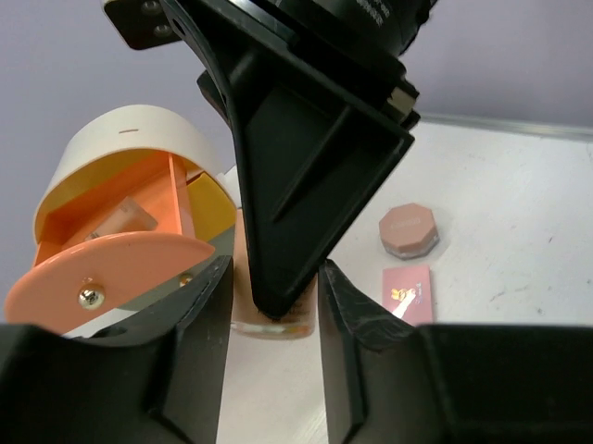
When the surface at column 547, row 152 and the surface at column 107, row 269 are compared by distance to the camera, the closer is the surface at column 107, row 269.
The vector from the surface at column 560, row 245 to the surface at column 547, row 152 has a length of 143 millimetres.
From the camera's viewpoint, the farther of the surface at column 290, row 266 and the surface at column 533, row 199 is the surface at column 533, row 199.
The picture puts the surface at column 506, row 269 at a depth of 371 millimetres.
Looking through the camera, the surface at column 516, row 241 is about 384 millimetres away.
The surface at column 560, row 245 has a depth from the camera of 362 millimetres.
